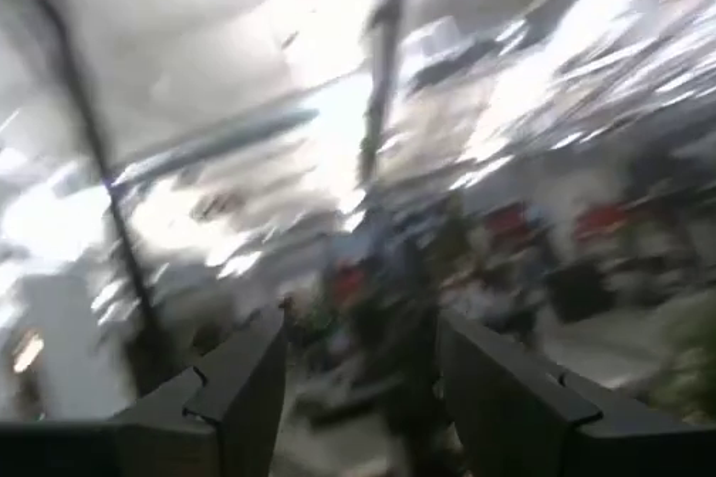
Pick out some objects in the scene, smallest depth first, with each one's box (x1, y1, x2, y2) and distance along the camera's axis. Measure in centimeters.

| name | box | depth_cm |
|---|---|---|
| white panel | [91, 11, 294, 158] | 295.8 |
| white panel | [21, 275, 134, 420] | 429.0 |

